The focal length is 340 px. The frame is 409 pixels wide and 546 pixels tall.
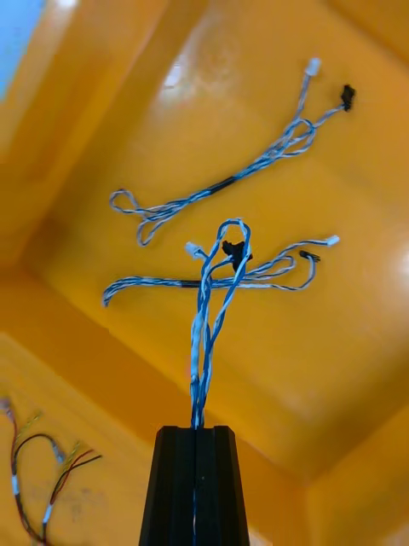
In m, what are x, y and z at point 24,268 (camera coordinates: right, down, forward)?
(-0.140, -0.004, 0.271)

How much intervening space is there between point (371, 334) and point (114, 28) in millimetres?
255

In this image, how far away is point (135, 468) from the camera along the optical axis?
0.220 metres

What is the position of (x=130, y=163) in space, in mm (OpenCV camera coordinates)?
(-47, -77, 238)

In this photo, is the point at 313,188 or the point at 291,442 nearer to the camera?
the point at 313,188

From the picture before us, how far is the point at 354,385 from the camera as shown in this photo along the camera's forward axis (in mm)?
247

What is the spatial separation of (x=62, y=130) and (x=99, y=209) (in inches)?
2.32

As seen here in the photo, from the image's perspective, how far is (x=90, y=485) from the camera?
0.314 meters

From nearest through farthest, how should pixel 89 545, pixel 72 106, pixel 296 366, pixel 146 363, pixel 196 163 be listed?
pixel 72 106 < pixel 196 163 < pixel 296 366 < pixel 146 363 < pixel 89 545

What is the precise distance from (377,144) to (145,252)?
0.169m

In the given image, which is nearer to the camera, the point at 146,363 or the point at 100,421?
the point at 100,421

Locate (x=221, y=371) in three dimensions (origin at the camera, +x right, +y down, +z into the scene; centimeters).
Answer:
(1.9, 7.7, 26.3)

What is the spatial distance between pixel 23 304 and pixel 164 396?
0.125m

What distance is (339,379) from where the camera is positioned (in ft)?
0.813

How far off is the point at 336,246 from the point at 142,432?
0.587 feet

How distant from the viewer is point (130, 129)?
0.762ft

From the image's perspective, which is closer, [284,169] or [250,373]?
[284,169]

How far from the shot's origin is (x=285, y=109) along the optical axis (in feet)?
0.695

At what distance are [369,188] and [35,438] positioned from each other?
0.349 metres

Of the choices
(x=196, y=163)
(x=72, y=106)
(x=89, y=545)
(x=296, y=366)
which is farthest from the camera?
(x=89, y=545)

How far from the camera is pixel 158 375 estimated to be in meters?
0.271

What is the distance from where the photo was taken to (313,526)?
24.5 centimetres

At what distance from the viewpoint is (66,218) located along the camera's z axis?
0.842ft
